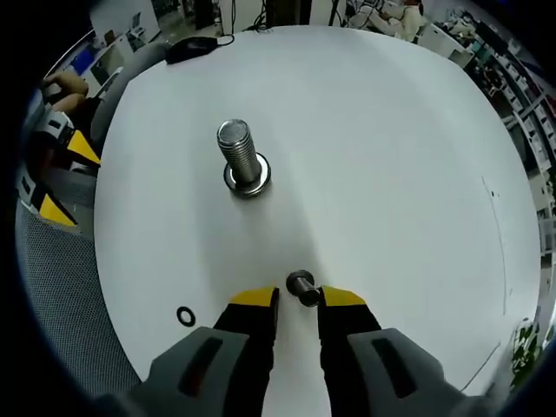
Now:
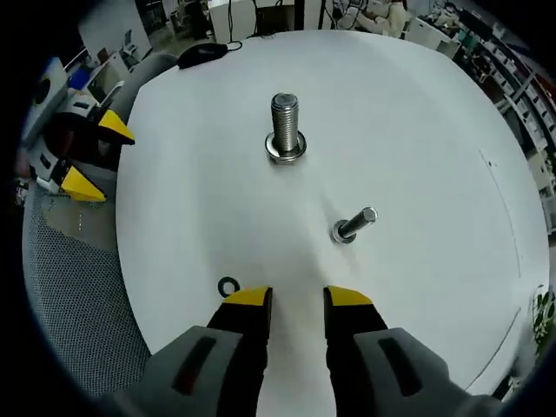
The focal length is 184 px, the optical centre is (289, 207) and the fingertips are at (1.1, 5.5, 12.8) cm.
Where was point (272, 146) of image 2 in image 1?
[232, 176]
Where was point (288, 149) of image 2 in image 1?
[249, 182]
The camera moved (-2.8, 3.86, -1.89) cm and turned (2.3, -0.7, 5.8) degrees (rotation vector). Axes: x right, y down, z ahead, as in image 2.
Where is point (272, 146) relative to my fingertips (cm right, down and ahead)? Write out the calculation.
Match in image 1: (232, 176)
Lens distortion: small
With the camera's turn undone = (232, 176) rotated by (-2.3, 0.7, -5.8) degrees = (232, 189)
Shift in y = 189 − 146 = 43 px
Pixels from centre = 189 − 207 = -18 px
Depth = (focal length × move down − pixels from centre × move ahead) ÷ shift = (184 × 3.86 − (-18) × (-1.89)) ÷ 43 = (710.24 − 34.02) ÷ 43 = 676.22 ÷ 43 = 15.7 cm
Right of the camera ≈ -1.5 cm
Down from the camera ≈ -5.4 cm
From the fingertips = (right, down, depth) − fingertips = (-1.5, -5.4, 15.7) − (1.1, 5.5, 12.8) = (-2.6, -10.9, 2.9) cm
Between the fingers? no
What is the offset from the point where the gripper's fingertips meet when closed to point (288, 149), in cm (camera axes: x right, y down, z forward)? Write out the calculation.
Match in image 1: (249, 182)
Lens distortion: small
With the camera's turn undone = (249, 182) rotated by (-2.3, 0.7, -5.8) degrees = (250, 194)
Shift in y = 194 − 149 = 45 px
Pixels from centre = 194 − 207 = -13 px
Depth = (focal length × move down − pixels from centre × move ahead) ÷ shift = (184 × 3.86 − (-13) × (-1.89)) ÷ 45 = (710.24 − 24.57) ÷ 45 = 685.67 ÷ 45 = 15.2 cm
Right of the camera = (x − centre x) × depth ÷ focal length = (288 − 289) × 15.2 ÷ 184 = -0.1 cm
Down from the camera = (y − centre y) × depth ÷ focal length = (149 − 207) × 15.2 ÷ 184 = -4.8 cm
From the fingertips = (right, down, depth) − fingertips = (-0.1, -4.8, 15.2) − (1.1, 5.5, 12.8) = (-1.2, -10.3, 2.4) cm
Between the fingers? no
